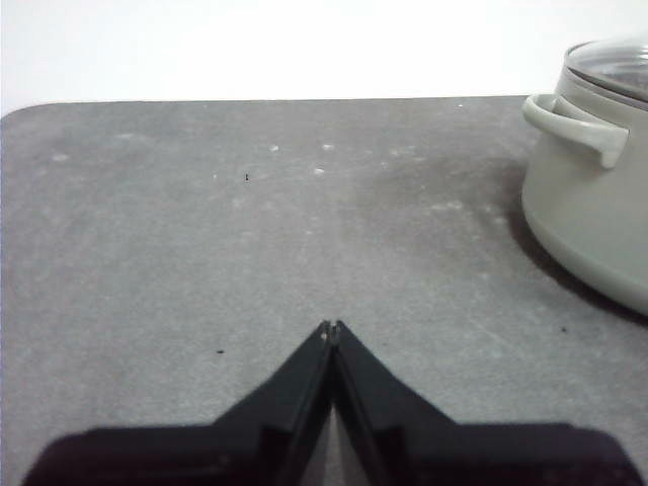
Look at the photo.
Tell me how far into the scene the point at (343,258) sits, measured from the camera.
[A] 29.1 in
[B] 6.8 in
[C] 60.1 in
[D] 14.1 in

D

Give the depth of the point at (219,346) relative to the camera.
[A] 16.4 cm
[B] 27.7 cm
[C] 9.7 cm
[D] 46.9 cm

B

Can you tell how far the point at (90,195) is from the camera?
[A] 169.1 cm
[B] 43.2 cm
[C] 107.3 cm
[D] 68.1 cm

B

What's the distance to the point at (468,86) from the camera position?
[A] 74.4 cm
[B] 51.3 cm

A

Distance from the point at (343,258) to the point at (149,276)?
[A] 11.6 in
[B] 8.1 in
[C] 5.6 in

C

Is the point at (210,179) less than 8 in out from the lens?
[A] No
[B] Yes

A

